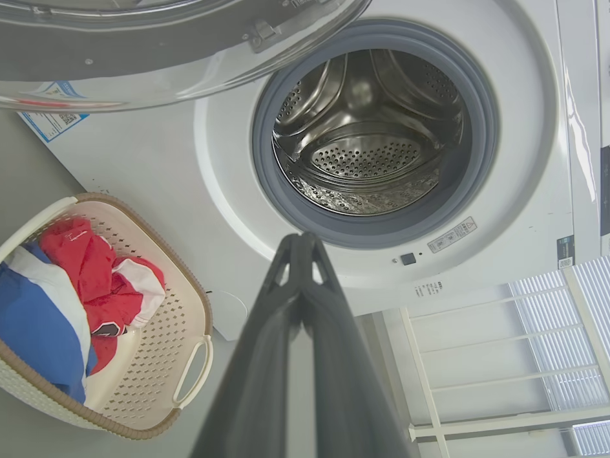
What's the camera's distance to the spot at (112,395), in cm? 49.2 centimetres.
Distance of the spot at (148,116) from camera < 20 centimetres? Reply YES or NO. NO.
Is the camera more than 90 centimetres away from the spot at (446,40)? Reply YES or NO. NO.
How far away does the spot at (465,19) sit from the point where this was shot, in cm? 34.3 centimetres.
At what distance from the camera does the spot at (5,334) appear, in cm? 33.0 centimetres.
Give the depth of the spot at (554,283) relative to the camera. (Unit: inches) 60.2 inches.
